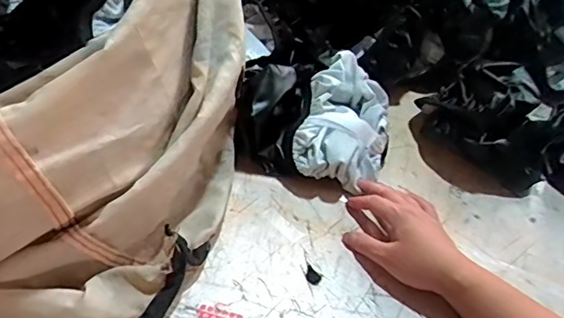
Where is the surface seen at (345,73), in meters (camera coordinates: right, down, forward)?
(0.082, -0.111, 0.674)

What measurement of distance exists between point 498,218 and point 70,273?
48.1 cm

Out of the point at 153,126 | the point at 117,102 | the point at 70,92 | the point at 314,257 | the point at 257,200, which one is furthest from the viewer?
the point at 257,200

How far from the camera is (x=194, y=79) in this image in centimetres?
55.5

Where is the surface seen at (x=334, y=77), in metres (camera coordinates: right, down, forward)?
(0.067, -0.104, 0.660)

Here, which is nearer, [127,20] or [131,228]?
[127,20]

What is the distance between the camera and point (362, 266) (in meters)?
0.56

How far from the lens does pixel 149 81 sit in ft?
1.59

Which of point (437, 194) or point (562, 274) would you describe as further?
point (437, 194)

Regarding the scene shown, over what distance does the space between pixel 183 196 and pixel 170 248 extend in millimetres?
86

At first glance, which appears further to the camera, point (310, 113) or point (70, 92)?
point (310, 113)

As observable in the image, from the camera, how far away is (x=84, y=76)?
413mm

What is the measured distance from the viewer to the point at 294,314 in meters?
0.52

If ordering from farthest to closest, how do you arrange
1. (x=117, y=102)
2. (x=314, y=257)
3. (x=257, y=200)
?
(x=257, y=200), (x=314, y=257), (x=117, y=102)

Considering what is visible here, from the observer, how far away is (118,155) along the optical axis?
472mm

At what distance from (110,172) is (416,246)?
30.1cm

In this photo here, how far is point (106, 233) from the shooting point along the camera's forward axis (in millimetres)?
489

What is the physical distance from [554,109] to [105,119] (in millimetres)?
632

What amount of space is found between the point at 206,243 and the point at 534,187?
1.352 ft

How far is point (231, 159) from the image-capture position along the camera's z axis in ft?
2.12

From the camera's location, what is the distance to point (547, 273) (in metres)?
0.57

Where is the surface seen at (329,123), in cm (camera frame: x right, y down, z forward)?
(5.7, -4.3, 62.6)

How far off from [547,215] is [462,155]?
0.13 m
